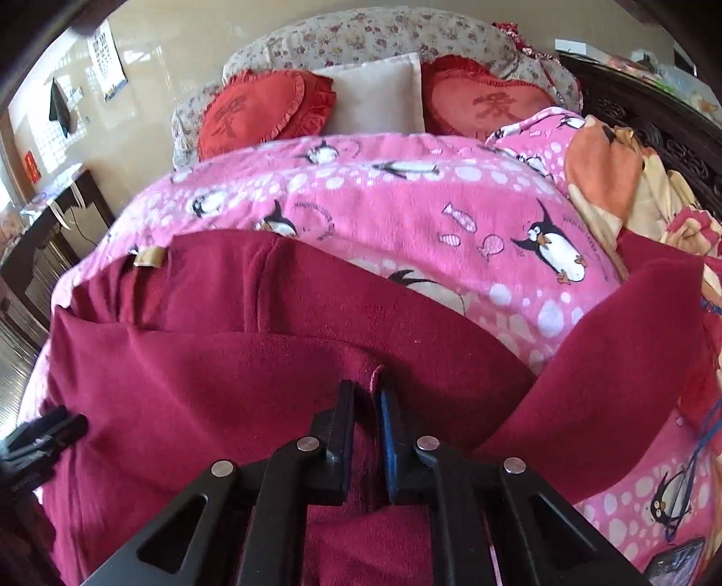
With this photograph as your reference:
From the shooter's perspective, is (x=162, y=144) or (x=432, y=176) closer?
(x=432, y=176)

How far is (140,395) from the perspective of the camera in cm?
14.1

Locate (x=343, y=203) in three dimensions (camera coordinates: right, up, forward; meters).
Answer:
(-0.013, 0.080, 0.177)

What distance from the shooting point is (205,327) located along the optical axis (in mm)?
151

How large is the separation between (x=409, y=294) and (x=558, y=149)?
0.314 m

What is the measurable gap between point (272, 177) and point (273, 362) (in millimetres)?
181

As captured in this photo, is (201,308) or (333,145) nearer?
(201,308)

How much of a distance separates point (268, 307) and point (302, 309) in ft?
0.058

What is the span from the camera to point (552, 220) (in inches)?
5.82

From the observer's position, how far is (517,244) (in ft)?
0.493

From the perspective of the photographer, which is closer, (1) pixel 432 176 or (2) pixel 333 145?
(1) pixel 432 176

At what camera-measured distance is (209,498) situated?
51 mm

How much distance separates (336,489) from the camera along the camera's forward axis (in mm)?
63

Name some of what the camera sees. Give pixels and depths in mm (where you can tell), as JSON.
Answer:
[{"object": "orange patterned cloth", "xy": [604, 171]}, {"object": "pale pillow", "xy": [374, 95], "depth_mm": 468}]

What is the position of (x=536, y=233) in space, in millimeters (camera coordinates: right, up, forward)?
(113, 57, 149)

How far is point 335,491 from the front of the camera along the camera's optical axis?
63mm

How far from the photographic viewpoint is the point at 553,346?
0.134m

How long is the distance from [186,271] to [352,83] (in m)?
0.586
